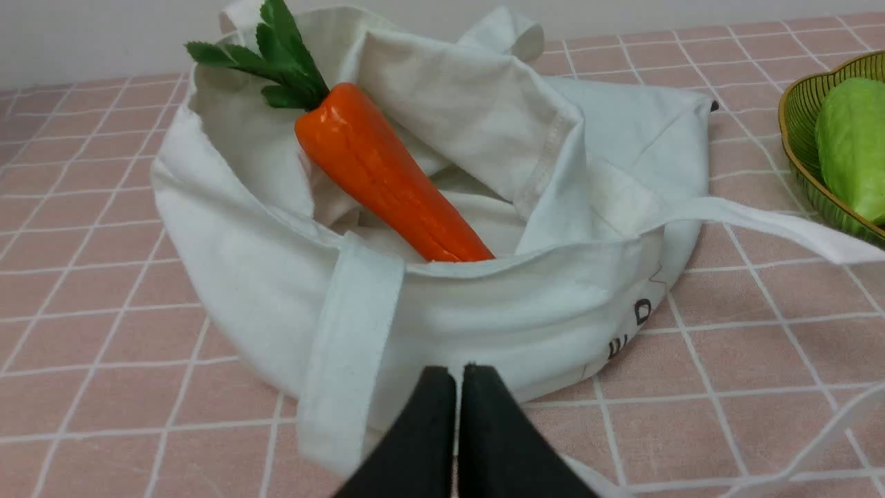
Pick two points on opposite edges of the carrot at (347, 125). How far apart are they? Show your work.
Actual size ≈ 13.7 cm
Edges: (258, 47), (482, 242)
Size in pixels = √((482 - 258)² + (242 - 47)²) = 297 px
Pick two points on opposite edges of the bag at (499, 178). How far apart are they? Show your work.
Actual size ≈ 17.4 cm
Edges: (445, 42), (581, 380)
Size in pixels = √((581 - 445)² + (380 - 42)²) = 364 px
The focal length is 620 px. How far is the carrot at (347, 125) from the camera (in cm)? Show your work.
Distance = focal length · actual size / size in pixels = 620 · 13.7 / 297 = 28.6 cm
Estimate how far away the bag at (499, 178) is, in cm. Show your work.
Distance = focal length · actual size / size in pixels = 620 · 17.4 / 364 = 29.6 cm
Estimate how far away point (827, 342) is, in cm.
29.6
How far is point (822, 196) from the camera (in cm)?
32.5
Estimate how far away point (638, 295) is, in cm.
28.4
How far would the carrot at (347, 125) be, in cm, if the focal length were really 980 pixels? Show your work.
Distance = focal length · actual size / size in pixels = 980 · 13.7 / 297 = 45.2 cm
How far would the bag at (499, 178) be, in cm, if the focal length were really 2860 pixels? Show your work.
Distance = focal length · actual size / size in pixels = 2860 · 17.4 / 364 = 136.7 cm
